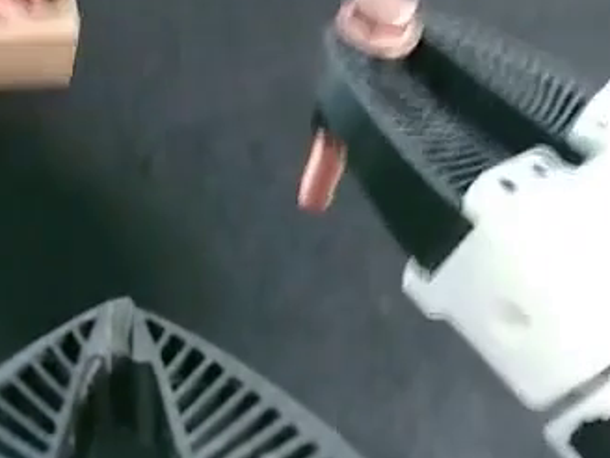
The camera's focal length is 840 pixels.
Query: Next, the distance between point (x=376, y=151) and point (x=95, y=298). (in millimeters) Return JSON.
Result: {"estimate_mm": 157}
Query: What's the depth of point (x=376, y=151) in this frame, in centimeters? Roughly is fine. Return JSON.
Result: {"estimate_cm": 19}
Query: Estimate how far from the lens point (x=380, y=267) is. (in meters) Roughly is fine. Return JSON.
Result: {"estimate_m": 0.34}
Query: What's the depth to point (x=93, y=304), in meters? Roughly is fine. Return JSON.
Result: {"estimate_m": 0.31}
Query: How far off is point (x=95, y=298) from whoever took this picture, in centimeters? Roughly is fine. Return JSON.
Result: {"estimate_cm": 31}
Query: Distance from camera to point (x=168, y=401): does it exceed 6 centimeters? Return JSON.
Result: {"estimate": true}
